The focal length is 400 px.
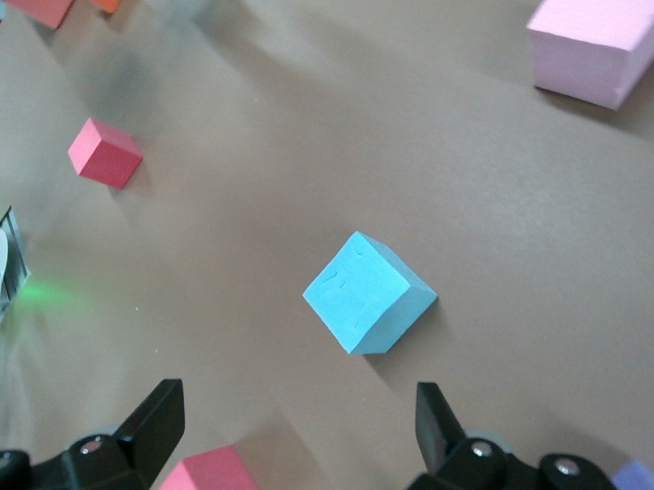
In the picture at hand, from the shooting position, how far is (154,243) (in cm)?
49.3

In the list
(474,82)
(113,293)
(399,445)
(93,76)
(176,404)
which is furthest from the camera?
(93,76)

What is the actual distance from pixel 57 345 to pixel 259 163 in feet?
1.352

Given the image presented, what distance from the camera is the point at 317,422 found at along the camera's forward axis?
32.8 centimetres

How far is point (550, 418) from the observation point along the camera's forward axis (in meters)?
0.246

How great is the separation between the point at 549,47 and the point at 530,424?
0.243 m

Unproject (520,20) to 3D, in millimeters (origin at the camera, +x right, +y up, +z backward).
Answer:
(152, 179, -311)

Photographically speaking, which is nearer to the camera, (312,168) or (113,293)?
(312,168)

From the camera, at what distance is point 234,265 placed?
0.415 meters

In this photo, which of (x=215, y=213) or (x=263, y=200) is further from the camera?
(x=215, y=213)

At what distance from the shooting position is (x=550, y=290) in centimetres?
26.1

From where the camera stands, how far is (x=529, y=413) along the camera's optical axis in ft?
0.828

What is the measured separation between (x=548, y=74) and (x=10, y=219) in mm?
884

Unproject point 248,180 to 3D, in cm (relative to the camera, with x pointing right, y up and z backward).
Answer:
(-8.8, 7.2, -43.1)

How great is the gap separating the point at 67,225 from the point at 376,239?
53.5cm

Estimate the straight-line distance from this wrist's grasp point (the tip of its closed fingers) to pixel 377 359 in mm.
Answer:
160

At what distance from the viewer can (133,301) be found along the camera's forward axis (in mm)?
491

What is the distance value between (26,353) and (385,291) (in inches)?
24.59

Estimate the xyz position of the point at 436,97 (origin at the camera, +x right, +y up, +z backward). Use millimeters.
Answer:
(91, 127, -334)

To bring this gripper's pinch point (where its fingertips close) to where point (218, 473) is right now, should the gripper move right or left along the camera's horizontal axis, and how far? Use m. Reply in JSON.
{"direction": "left", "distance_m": 0.081}

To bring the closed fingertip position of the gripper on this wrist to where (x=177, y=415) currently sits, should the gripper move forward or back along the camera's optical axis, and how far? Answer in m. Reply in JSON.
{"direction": "back", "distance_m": 0.018}

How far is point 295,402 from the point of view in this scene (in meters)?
0.342

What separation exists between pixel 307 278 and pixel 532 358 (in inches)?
7.57

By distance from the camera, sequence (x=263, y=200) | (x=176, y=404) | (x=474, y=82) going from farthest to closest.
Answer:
(x=263, y=200), (x=474, y=82), (x=176, y=404)

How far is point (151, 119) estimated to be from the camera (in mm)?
556

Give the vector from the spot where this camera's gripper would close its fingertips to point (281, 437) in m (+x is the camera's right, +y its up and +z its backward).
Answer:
(-0.031, -0.106, -0.178)

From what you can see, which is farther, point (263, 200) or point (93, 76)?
point (93, 76)
